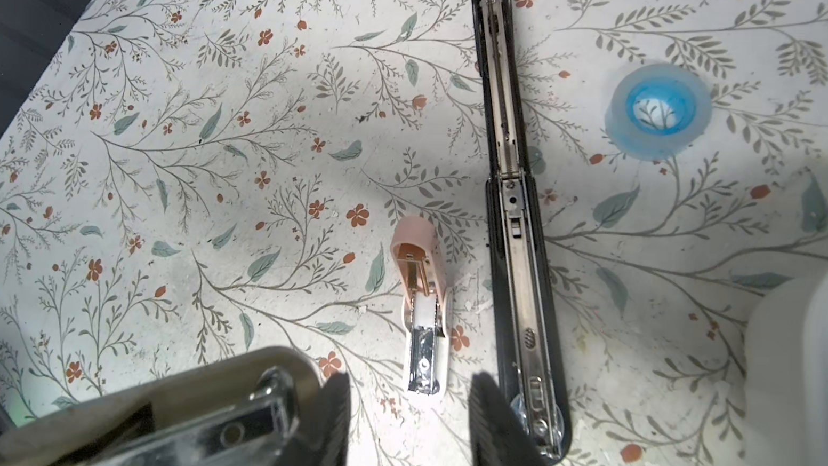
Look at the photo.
<question>Q: how far are the fingertips from the stapler at pixel x=512, y=208? Use centimetres.</question>
<answer>13.7 cm</answer>
<question>What's the fingertip-to-target distance if the target is the tray at pixel x=781, y=375? Use centimetres.</question>
<answer>16.0 cm</answer>
